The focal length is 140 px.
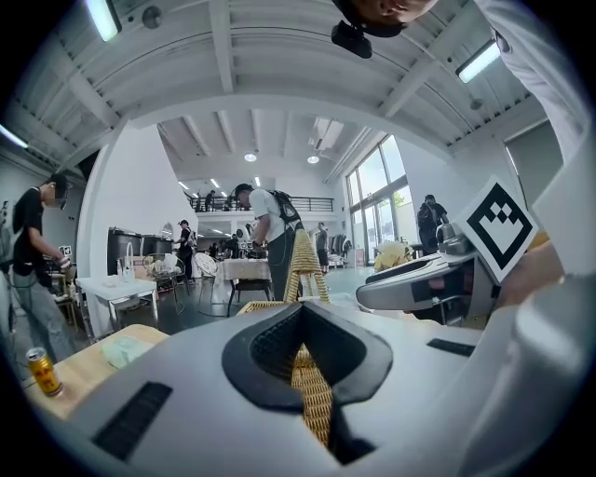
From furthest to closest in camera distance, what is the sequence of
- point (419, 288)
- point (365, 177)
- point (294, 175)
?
point (294, 175) → point (365, 177) → point (419, 288)

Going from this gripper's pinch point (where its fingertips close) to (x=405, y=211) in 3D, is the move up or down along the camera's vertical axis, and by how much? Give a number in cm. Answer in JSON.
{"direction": "up", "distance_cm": 75.4}

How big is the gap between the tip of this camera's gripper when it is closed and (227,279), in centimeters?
158.5

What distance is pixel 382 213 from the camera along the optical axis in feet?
14.380

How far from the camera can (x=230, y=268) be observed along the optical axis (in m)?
1.426

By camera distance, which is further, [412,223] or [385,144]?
[385,144]

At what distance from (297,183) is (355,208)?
2.904m

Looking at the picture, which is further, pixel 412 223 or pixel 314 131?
pixel 314 131

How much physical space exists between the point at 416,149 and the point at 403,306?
4286 mm

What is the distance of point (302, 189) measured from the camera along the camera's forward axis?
6484 millimetres

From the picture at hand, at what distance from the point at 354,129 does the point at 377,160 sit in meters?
1.429

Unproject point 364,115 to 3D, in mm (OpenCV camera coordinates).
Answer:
(789, -1458, 1308)

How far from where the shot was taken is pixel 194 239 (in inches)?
116.50

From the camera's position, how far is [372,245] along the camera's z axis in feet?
15.900

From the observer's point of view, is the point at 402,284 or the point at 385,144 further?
the point at 385,144

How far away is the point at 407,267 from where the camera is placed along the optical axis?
0.156 m

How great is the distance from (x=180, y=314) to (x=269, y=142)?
6.586 meters

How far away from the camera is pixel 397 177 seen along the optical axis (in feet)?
11.719

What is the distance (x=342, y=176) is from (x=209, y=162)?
6296mm

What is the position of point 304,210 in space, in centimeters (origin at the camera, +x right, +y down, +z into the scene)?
(24.5, -119.2, 647.3)

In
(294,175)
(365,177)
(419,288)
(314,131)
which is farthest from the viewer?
(294,175)

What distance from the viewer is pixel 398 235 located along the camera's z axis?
145.86 inches

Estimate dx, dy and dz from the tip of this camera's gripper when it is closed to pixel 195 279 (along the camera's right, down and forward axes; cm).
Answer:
(-277.7, 112.6, 301.0)

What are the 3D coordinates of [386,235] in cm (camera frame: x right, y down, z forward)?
(284.7, -0.9, 415.5)

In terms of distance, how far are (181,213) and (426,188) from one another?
6.146m

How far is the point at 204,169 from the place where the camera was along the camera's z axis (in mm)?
5475

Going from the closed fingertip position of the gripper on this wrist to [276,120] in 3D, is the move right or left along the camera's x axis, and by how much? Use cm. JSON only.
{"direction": "left", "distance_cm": 89.2}
